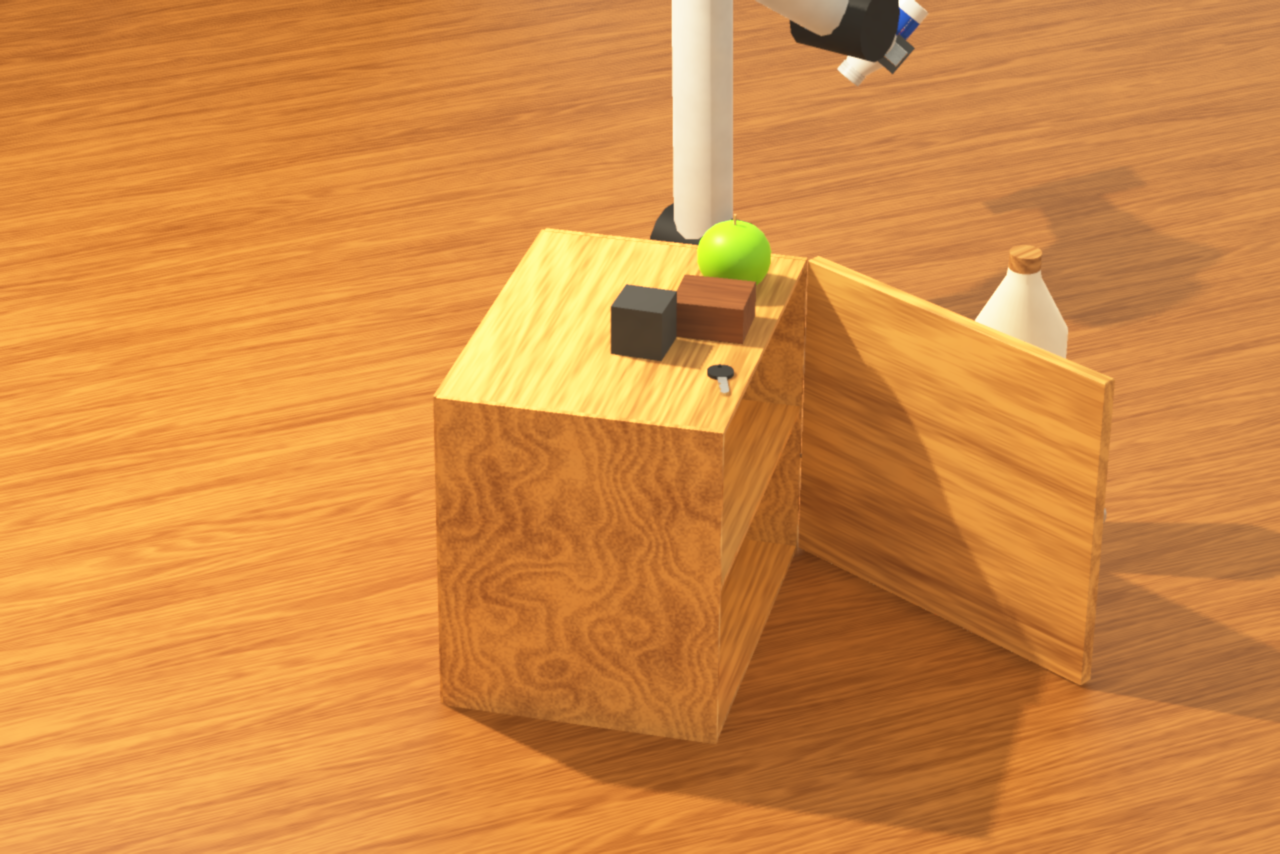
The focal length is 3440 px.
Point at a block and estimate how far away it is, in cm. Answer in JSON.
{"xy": [715, 308], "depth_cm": 299.8}
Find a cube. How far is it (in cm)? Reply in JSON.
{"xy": [643, 322], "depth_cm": 296.7}
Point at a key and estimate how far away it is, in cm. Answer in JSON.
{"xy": [721, 376], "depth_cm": 294.7}
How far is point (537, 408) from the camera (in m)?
2.900
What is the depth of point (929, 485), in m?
3.147
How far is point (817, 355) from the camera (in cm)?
319.6
